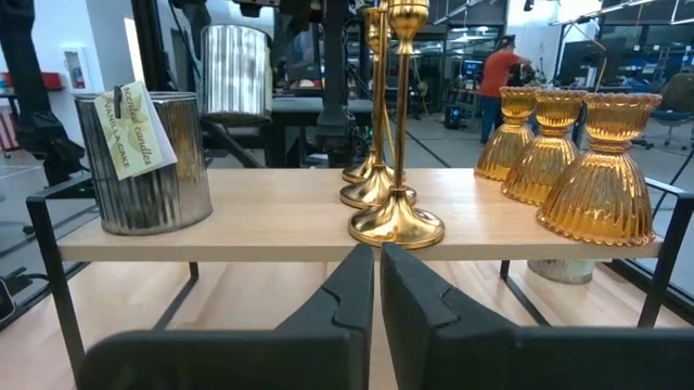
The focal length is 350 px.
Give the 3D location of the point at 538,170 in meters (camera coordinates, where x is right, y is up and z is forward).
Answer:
(0.166, 0.022, 0.300)

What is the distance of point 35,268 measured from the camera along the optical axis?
0.479m

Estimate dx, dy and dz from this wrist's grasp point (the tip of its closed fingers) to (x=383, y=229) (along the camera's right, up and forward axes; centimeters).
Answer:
(1.4, -0.3, 11.8)

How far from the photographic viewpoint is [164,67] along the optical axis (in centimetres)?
70.4

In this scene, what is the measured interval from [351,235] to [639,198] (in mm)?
195

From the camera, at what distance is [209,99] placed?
343 millimetres

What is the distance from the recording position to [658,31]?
3.942m

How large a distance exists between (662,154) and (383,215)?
19.299 feet

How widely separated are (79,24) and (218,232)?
5475 millimetres

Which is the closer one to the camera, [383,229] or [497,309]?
[383,229]

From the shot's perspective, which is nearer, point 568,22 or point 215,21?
point 215,21

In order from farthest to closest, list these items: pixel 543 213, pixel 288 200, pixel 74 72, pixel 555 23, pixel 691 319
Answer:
pixel 74 72
pixel 555 23
pixel 691 319
pixel 288 200
pixel 543 213

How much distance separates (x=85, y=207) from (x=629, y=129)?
383 millimetres

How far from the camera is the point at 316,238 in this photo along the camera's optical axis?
0.779 feet

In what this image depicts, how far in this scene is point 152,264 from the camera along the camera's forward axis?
1.604 ft

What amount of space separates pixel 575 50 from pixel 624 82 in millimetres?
937

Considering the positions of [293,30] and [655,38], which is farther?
[655,38]

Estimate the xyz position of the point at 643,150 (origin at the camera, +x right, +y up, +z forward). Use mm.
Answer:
(4091, 631, 4767)

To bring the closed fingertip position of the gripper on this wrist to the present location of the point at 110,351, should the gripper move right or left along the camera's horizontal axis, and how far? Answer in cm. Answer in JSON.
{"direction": "left", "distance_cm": 3.4}

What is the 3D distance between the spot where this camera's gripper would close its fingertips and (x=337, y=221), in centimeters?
15.5

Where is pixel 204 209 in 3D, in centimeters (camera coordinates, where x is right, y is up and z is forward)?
(-10.6, -1.0, 26.7)

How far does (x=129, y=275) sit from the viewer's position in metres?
0.465

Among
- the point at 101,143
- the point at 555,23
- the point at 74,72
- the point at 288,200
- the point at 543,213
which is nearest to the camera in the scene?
the point at 101,143

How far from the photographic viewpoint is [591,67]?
11.947ft

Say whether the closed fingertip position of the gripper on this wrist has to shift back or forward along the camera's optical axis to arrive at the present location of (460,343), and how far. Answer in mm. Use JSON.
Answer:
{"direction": "back", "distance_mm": 57}

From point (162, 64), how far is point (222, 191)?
517 millimetres

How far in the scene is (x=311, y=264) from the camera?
0.491m
